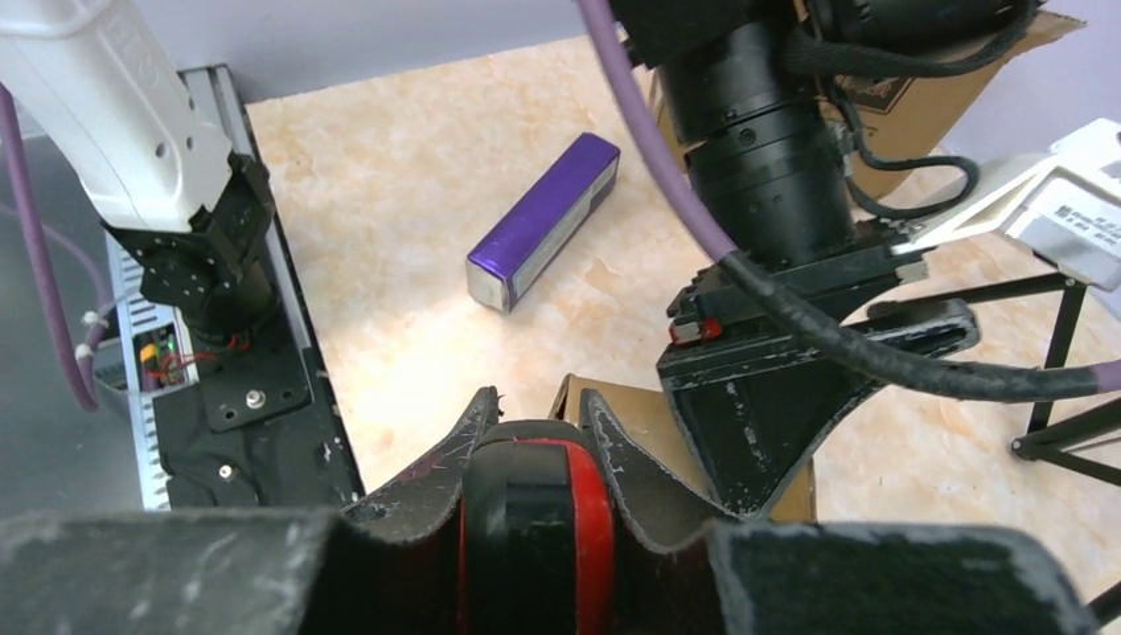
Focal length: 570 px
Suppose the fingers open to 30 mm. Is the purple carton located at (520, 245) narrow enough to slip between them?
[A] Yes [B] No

B

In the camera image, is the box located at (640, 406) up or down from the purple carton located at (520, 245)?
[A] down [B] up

A

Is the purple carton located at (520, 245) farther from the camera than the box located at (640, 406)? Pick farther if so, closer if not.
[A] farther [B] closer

A

